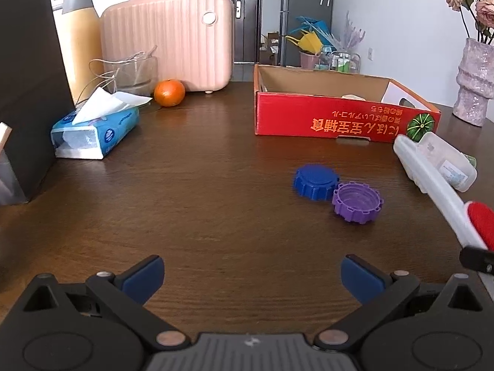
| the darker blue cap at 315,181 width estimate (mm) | 48 |
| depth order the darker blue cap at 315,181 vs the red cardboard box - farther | red cardboard box |
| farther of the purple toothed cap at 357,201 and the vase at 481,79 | vase |
